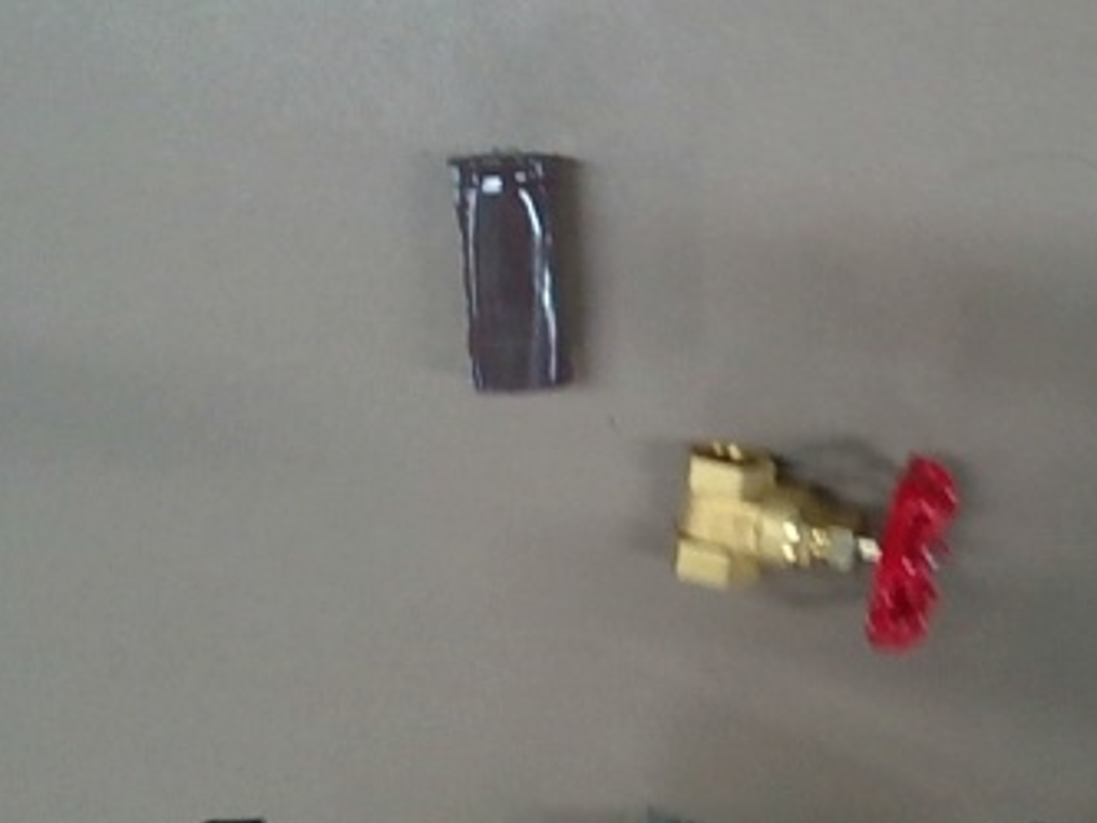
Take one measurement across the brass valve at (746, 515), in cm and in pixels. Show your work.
Physical size ~ 5.0 cm
Opposite edges: (682, 515), (860, 515)
Size in pixels = 860 - 682 = 178 px
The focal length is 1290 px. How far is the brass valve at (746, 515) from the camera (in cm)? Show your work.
Depth = focal length * physical size / size in pixels = 1290 * 5.0 / 178 = 36.2 cm
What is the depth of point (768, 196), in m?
0.347
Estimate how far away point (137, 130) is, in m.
0.349
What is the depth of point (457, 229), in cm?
35.2
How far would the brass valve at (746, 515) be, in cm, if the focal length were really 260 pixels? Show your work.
Depth = focal length * physical size / size in pixels = 260 * 5.0 / 178 = 7.3 cm
